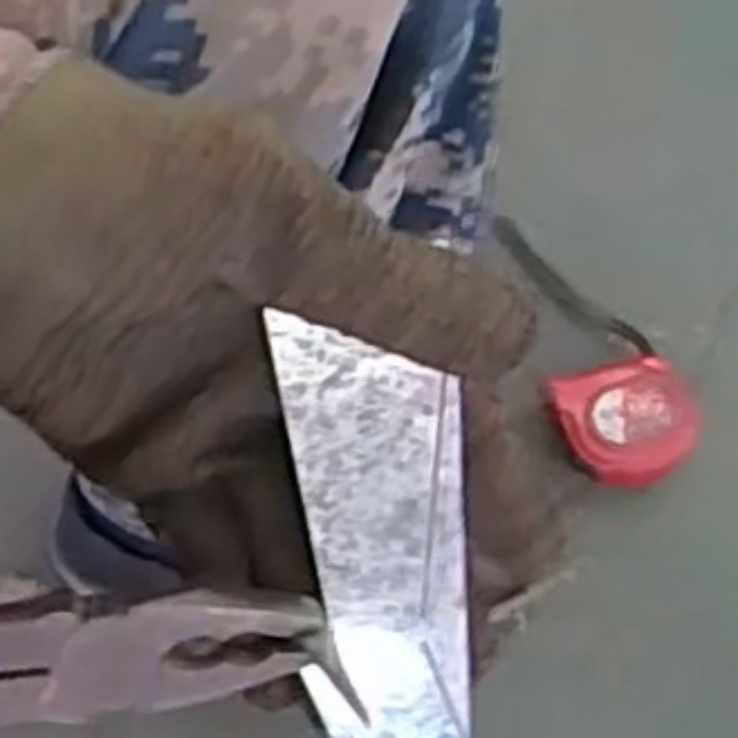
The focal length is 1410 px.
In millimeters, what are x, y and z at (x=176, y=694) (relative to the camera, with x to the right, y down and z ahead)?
(-43, 73, 314)

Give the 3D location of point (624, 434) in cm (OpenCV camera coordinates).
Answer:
(13.3, 3.4, 73.4)

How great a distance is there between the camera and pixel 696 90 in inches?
32.59

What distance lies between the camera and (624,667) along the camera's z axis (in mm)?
720

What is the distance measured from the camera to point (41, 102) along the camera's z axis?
0.306 metres

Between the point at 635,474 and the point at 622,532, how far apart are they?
0.113ft

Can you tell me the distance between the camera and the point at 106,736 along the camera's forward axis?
2.303ft

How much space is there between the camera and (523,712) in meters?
0.712

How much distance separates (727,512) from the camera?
749 millimetres

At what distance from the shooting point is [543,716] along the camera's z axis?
0.711 metres

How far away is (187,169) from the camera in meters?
0.295

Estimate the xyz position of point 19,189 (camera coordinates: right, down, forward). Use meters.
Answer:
(-0.073, -0.038, 0.298)

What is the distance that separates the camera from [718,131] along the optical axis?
82.3cm

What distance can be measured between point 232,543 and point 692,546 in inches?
17.65
